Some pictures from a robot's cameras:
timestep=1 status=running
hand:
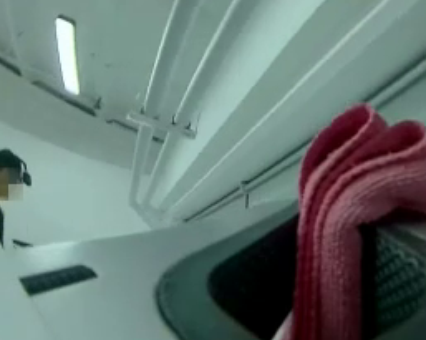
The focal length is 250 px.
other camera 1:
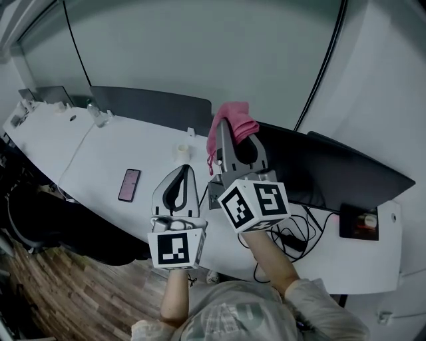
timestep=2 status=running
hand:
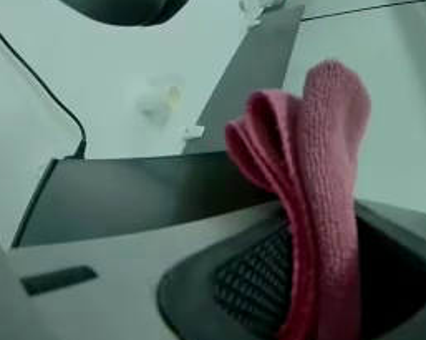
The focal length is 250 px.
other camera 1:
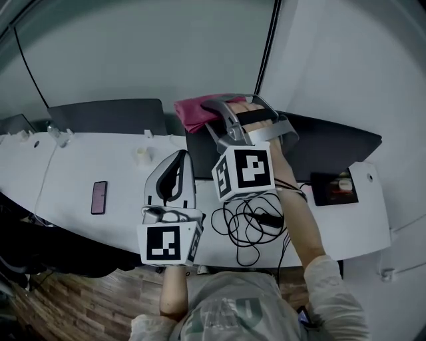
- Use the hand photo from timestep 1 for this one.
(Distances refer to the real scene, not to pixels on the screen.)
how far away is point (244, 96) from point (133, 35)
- The distance is about 195 cm.
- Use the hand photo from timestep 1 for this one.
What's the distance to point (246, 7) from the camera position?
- Somewhere near 75 cm.
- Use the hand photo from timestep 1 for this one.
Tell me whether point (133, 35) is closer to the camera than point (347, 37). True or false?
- False.
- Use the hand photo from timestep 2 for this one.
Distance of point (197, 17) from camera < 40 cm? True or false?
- False.
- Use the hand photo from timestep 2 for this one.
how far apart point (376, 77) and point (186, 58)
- About 75 cm apart.
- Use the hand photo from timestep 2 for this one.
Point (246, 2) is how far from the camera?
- Somewhere near 91 cm.
